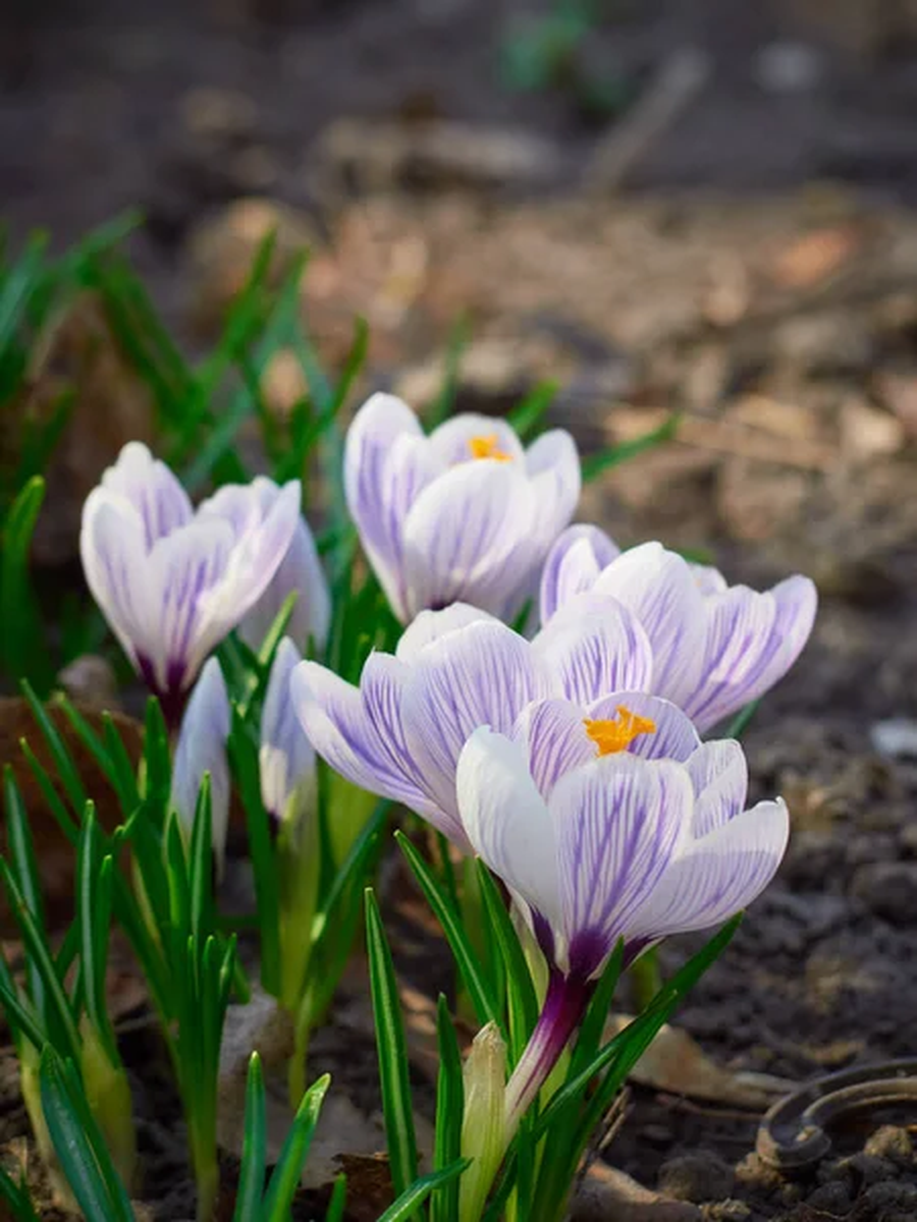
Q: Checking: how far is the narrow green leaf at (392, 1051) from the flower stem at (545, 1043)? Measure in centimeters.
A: Looks like 2.7 centimeters.
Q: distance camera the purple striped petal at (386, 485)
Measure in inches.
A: Roughly 19.7 inches.
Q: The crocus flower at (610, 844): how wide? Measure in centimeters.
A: Around 4.9 centimeters, I'd say.
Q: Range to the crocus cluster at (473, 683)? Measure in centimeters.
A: The camera is 40.8 centimeters from the crocus cluster at (473, 683).
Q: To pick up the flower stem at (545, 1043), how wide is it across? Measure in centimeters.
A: Maybe 0.5 centimeters.
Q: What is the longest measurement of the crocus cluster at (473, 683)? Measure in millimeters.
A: I'd put the crocus cluster at (473, 683) at 128 millimeters.
